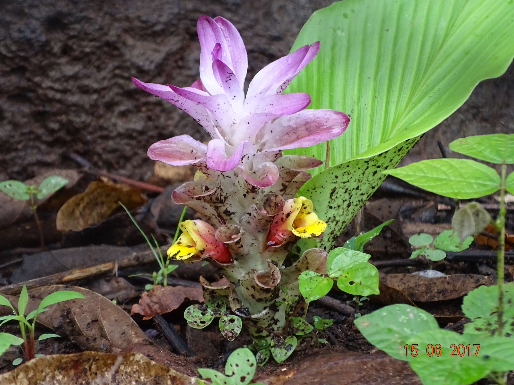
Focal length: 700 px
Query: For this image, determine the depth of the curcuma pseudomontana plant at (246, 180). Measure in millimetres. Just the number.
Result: 344
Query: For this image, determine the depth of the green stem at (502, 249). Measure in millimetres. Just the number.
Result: 300
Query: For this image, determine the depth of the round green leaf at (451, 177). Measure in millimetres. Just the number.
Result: 310
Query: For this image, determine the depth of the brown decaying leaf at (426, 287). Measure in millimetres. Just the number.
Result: 420
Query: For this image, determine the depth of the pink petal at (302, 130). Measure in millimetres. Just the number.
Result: 351
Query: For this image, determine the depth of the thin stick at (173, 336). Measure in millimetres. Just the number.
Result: 417
